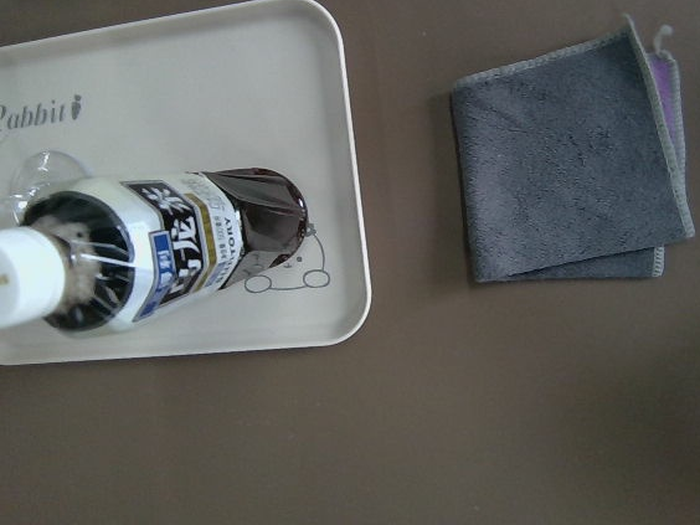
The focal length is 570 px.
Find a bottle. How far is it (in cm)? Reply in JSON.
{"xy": [106, 255], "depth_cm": 20.5}
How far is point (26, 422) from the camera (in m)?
0.429
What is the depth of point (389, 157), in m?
0.363
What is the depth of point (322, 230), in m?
0.374
